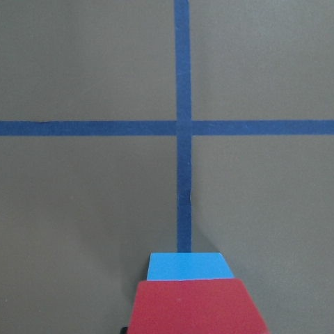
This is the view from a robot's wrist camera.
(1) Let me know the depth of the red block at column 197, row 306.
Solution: 137 millimetres
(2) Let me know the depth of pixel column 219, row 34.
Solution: 214 millimetres
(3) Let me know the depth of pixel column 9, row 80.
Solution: 216 millimetres
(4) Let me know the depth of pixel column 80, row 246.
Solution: 222 millimetres
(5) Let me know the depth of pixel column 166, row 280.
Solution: 164 millimetres
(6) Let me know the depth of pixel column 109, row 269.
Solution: 223 millimetres
